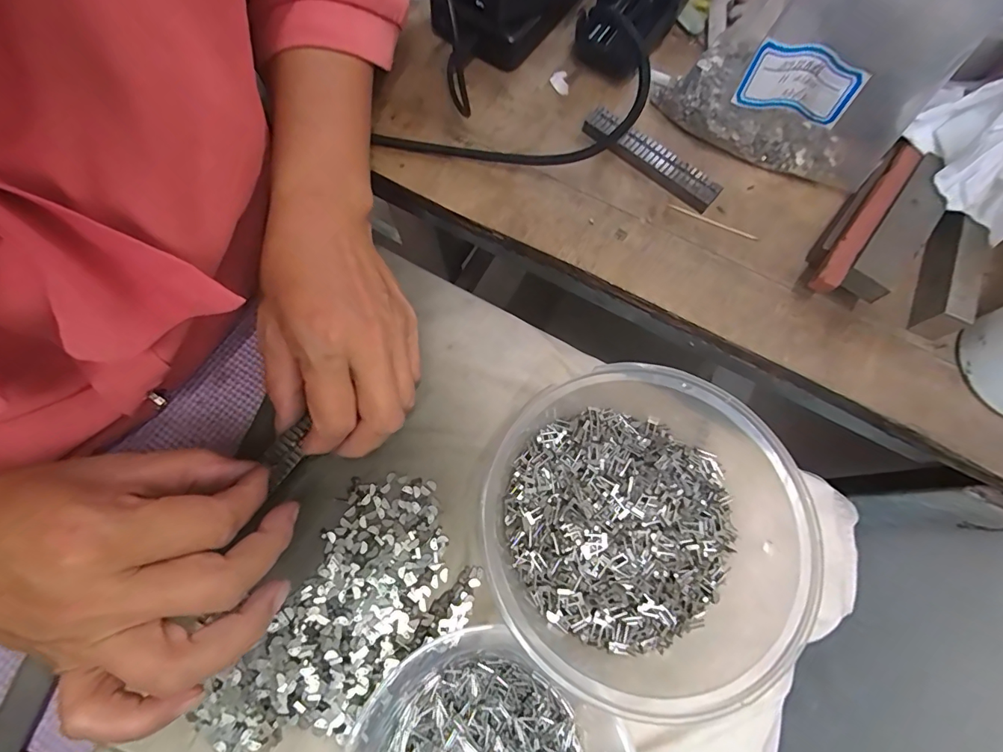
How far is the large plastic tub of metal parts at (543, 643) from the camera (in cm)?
21.6
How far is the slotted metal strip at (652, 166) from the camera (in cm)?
30.0
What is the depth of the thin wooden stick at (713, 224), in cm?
29.3
